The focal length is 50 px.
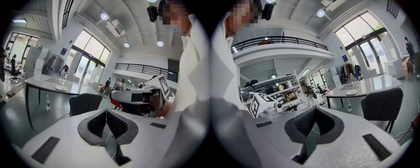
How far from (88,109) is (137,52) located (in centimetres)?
620.2

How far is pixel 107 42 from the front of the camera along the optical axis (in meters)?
3.974

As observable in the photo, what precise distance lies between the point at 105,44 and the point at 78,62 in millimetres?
3080

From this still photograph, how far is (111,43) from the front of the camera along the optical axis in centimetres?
401.3

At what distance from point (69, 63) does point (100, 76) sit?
98.68 inches

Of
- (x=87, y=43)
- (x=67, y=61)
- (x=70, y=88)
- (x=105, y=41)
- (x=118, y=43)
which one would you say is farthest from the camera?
(x=118, y=43)

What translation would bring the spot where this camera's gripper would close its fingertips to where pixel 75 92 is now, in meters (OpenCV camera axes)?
(-0.398, 0.059, 0.464)

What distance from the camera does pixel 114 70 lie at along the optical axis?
542.8cm

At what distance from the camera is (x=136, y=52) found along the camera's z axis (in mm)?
4149

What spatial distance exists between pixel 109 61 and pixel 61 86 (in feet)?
16.617

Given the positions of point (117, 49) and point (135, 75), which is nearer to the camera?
point (135, 75)

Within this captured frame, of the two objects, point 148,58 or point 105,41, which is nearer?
point 148,58

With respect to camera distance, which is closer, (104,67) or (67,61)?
(67,61)

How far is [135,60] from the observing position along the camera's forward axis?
13.603 feet

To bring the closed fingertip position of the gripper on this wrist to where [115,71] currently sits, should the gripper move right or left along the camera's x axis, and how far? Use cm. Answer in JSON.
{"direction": "right", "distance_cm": 105.4}

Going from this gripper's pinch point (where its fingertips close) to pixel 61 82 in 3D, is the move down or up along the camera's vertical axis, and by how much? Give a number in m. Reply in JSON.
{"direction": "up", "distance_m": 0.077}

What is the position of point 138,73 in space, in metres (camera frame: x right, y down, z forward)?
(2.806, -0.869, 3.680)

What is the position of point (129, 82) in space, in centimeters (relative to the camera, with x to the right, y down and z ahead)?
(322.5, -27.8, 624.3)

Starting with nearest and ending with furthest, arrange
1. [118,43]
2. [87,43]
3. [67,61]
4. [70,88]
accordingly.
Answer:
[70,88] → [67,61] → [87,43] → [118,43]

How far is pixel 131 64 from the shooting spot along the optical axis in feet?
14.457

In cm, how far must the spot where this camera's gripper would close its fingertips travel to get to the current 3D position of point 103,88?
427.5

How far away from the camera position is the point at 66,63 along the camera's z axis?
2.532m

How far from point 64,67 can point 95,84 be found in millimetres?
2281

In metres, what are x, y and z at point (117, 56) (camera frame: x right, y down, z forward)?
(1.409, -3.320, 5.477)

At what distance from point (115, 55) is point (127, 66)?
2.030 m

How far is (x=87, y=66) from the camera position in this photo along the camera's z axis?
387.4 cm

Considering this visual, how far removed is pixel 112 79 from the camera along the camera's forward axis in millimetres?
5810
